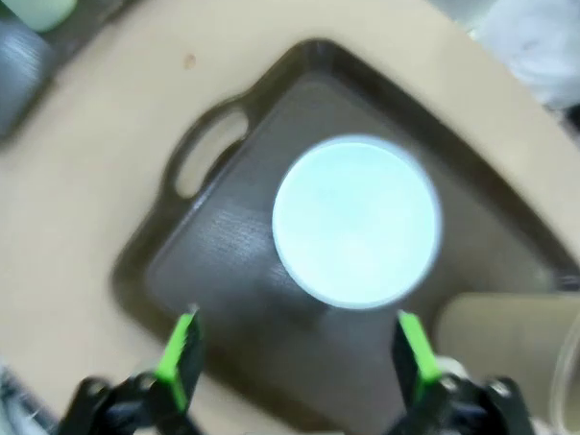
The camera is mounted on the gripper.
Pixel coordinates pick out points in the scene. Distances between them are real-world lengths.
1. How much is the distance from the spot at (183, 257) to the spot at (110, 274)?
2.4 inches
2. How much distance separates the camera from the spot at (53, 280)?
10.1 inches
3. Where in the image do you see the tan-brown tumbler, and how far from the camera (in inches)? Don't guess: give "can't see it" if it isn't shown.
(519, 355), 6.1 inches
